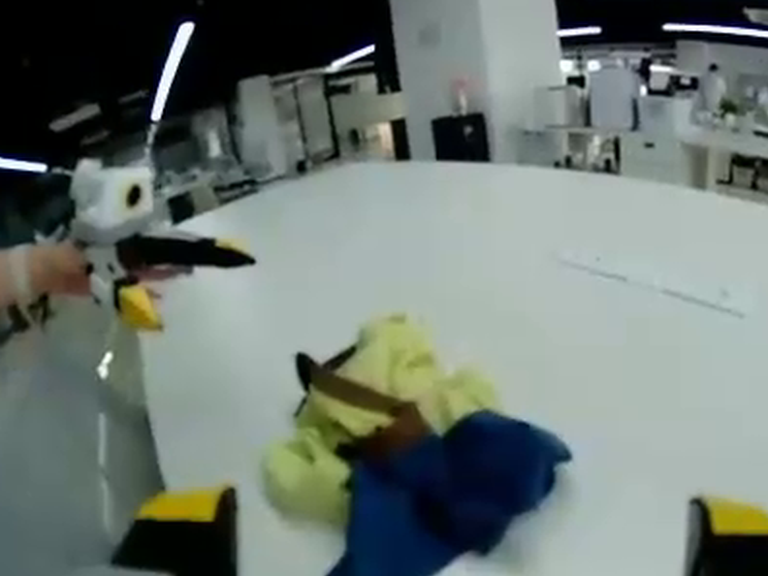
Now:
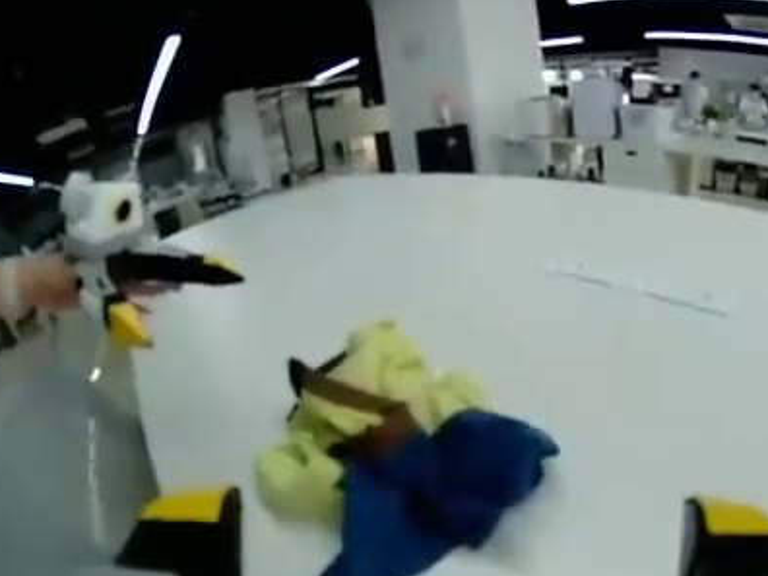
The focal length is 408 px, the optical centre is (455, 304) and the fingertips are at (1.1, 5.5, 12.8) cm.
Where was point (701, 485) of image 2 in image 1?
[708, 486]
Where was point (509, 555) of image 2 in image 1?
[517, 560]
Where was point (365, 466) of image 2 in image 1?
[373, 467]
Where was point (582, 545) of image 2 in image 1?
[592, 552]
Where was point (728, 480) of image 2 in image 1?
[738, 484]
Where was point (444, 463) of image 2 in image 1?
[454, 465]
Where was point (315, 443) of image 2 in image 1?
[322, 441]
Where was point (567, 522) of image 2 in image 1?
[578, 526]
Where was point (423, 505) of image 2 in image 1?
[432, 507]
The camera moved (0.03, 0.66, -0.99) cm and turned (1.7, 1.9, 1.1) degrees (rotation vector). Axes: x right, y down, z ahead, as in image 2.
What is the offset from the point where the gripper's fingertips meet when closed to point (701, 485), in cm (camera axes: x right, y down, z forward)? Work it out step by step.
Same point in image 1: (708, 486)
Lens distortion: too large to triangulate
Estimated depth ~ 23.1 cm
Right of the camera ~ 17.4 cm
Down from the camera ~ 12.9 cm
From the fingertips = (right, down, depth) - fingertips = (17.4, 12.9, 23.1) - (1.1, 5.5, 12.8) = (16.3, 7.4, 10.3) cm
Would closing now pinch that exact spot? no
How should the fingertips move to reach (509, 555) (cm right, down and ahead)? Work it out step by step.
Same point in image 1: (517, 560)
Lens distortion: too large to triangulate
Estimated depth ~ 21.8 cm
Right of the camera ~ 3.3 cm
Down from the camera ~ 15.6 cm
From the fingertips = (right, down, depth) - fingertips = (3.3, 15.6, 21.8) - (1.1, 5.5, 12.8) = (2.2, 10.1, 9.0) cm
Would closing now pinch that exact spot? no
